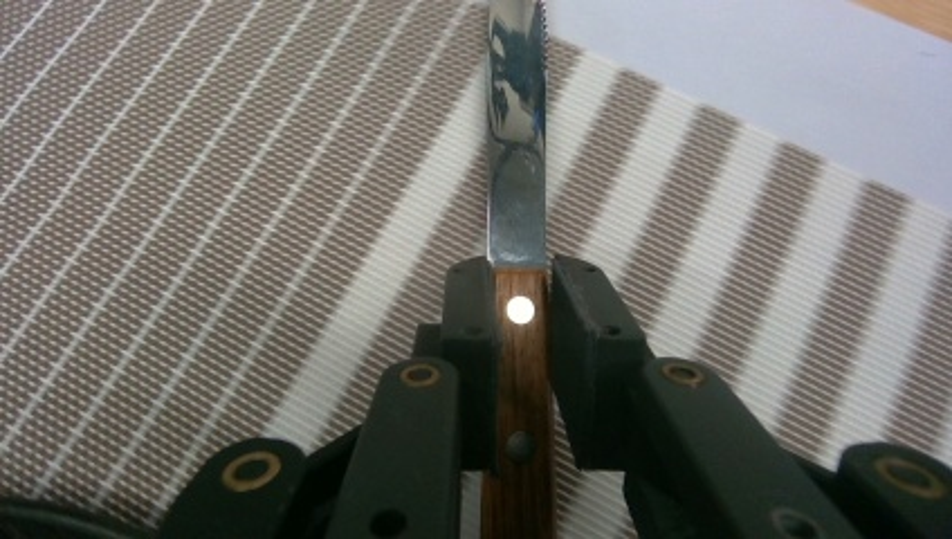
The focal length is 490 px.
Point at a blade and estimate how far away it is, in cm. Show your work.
Position in the image: (504, 77)
Edges: (490, 133), (544, 133)
Apparent size = 544 - 490 = 54 px
Physical size ≈ 1.1 cm
Depth = focal length * physical size / apparent size = 490 * 1.1 / 54 = 10.0 cm
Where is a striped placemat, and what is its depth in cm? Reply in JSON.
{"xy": [243, 165], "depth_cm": 12.2}
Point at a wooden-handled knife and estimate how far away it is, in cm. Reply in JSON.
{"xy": [519, 486], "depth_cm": 8.1}
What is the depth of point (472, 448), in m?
0.07
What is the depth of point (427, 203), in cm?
12.0
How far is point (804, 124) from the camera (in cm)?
12.7
